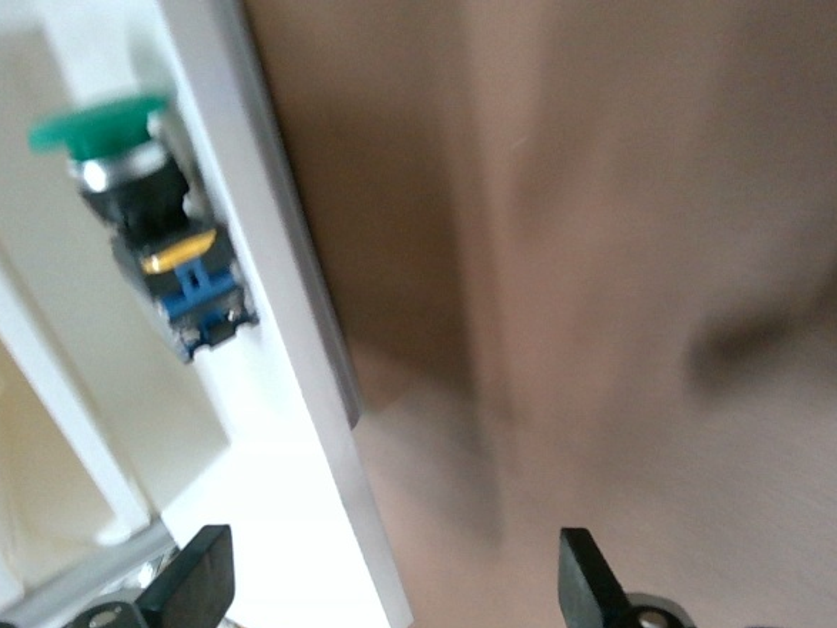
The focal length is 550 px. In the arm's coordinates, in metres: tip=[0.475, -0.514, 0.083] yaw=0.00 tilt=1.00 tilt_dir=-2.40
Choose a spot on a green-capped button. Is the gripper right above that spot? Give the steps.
Green-capped button: at (104, 129)
Going straight down, the gripper lands at: (576, 414)
Offset right in the picture ~ -0.157 m
Offset up in the picture ~ 0.089 m
Picture right, in the arm's axes = (cos(yaw), sin(yaw)) = (cos(0.00), sin(0.00)) = (1.000, 0.000)
Picture up, in the arm's axes = (-sin(yaw), cos(yaw)) = (0.000, 1.000)
Move = offset right * picture right + offset up * picture up = -0.157 * (1.000, 0.000) + 0.089 * (0.000, 1.000) = (-0.157, 0.089) m
Goal = tip + move = (0.475, -0.514) + (-0.157, 0.089) = (0.318, -0.425) m
Length of the move = sqrt((-0.157)**2 + 0.089**2) = 0.180 m
Lined up (within 0.02 m)? 0.180 >= 0.02, so no
